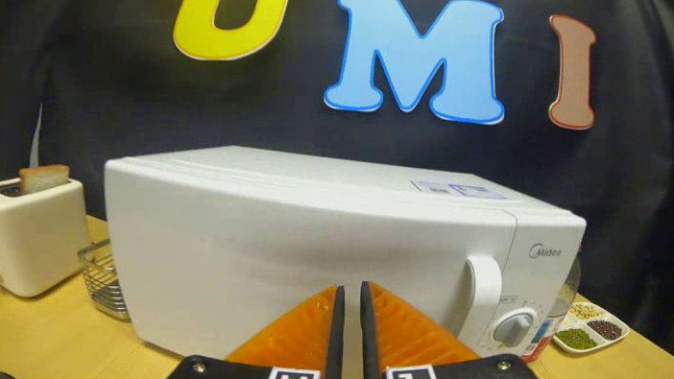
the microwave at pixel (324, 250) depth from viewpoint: 19.7 centimeters.
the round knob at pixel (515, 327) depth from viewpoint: 20.4 centimeters.
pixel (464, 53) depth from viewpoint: 50.6 centimeters.
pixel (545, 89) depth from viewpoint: 50.4 centimeters.
